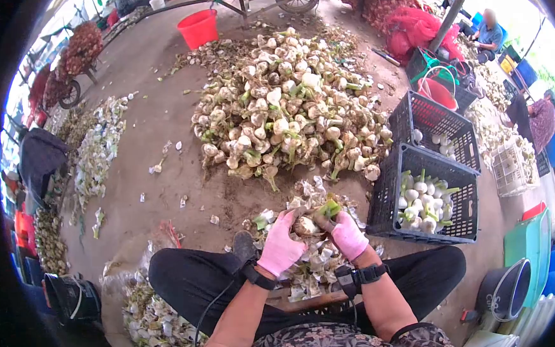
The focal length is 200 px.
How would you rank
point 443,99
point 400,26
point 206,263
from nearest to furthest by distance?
1. point 206,263
2. point 443,99
3. point 400,26

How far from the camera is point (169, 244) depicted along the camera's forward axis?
0.69m

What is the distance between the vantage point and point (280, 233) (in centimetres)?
34.9

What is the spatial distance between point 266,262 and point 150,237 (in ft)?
2.14

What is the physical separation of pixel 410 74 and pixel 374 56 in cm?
28.3

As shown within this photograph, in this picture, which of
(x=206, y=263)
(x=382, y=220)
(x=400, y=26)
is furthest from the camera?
(x=400, y=26)

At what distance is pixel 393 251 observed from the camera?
2.100 feet

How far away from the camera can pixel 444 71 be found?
0.61 m

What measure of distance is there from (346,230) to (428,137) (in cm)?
83.7

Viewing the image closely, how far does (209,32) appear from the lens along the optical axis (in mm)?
1057

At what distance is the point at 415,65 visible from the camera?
0.87 metres

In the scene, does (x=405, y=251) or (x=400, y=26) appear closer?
(x=405, y=251)

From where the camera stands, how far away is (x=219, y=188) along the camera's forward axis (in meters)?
0.78

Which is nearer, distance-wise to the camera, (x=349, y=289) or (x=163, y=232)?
(x=349, y=289)

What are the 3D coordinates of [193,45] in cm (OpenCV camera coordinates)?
(-62.8, -90.1, 107.6)

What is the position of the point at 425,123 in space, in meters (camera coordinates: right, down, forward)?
(0.740, -0.251, 0.749)

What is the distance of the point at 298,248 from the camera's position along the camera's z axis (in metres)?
0.34

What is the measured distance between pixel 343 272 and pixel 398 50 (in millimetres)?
1448

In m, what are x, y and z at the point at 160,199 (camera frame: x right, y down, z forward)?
(-0.546, 0.121, 0.782)

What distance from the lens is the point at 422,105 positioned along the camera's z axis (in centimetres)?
67.1

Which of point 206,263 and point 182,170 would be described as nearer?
point 206,263

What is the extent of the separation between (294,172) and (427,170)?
56.1 centimetres

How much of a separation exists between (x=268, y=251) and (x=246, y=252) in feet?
1.21
